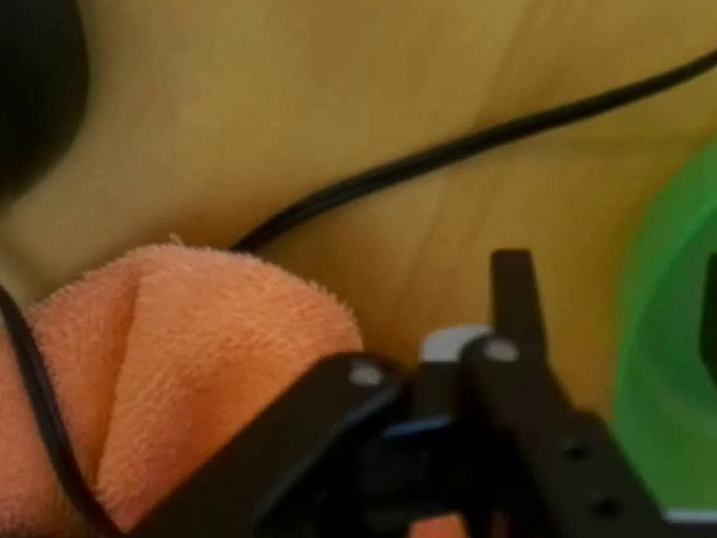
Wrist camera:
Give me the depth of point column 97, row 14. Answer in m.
0.200 m
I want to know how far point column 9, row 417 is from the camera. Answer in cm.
22.4 cm
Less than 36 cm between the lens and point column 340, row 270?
Yes
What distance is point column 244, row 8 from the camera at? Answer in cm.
19.9 cm
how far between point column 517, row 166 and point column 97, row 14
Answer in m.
0.100 m
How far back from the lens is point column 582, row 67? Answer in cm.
20.2 cm
